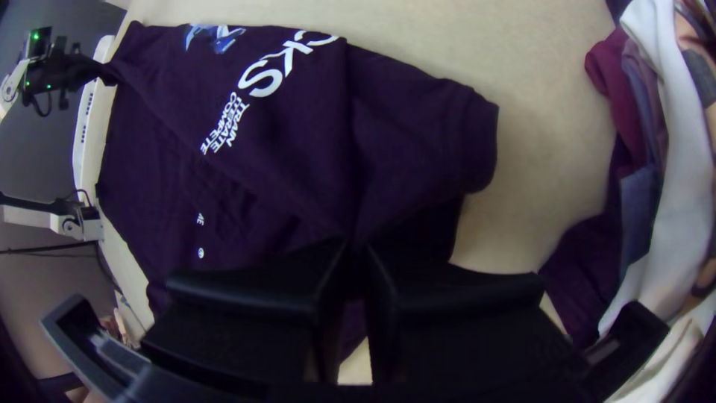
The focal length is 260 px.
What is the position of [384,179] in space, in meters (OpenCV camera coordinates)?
(0.011, 0.003, 0.105)

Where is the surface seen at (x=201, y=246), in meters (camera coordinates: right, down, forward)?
(-0.141, 0.068, 0.192)

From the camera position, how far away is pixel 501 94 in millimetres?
130

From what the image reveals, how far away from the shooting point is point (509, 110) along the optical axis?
0.13m

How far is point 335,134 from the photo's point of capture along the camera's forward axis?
0.11 meters

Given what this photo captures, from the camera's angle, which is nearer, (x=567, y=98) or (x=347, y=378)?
(x=567, y=98)

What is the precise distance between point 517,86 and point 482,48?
31 mm

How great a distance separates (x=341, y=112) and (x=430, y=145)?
1.62 inches

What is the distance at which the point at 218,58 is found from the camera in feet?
0.47

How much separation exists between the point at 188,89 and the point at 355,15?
135 mm

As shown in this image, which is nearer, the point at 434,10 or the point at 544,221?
the point at 544,221

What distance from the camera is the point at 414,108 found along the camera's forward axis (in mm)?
108

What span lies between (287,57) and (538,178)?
15.7cm

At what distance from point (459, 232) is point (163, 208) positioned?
28.3 centimetres

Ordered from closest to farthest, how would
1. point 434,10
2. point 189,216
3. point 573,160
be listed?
1. point 573,160
2. point 434,10
3. point 189,216

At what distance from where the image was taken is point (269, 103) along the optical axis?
11.9 cm

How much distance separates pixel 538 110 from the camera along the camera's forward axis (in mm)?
122

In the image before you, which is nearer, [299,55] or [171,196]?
[299,55]

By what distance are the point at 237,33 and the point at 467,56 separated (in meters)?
0.15

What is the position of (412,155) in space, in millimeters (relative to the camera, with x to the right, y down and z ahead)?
(22, -6, 102)

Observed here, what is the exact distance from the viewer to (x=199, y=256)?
0.19m

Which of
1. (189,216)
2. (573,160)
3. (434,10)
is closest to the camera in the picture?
(573,160)

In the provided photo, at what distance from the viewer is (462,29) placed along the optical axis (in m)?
0.14
